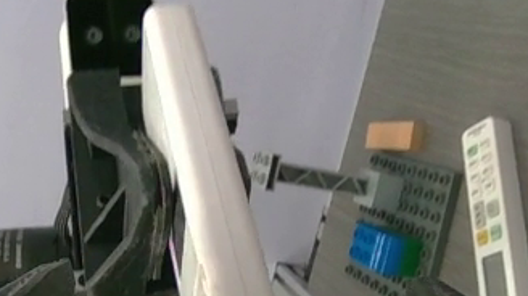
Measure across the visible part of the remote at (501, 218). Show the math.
True span ≈ 3.6 cm
Edge pixels: (472, 221), (523, 216)
Span in pixels = sqrt((523 - 472)^2 + (221 - 216)^2) = 51 px
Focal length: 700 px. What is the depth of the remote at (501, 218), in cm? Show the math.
Depth = focal length * true span / span in pixels = 700 * 3.6 / 51 = 49.4 cm
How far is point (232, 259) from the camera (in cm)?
16.8
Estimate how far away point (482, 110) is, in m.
0.557
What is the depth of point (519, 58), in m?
0.524
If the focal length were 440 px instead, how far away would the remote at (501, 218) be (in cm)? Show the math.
Depth = focal length * true span / span in pixels = 440 * 3.6 / 51 = 31.1 cm
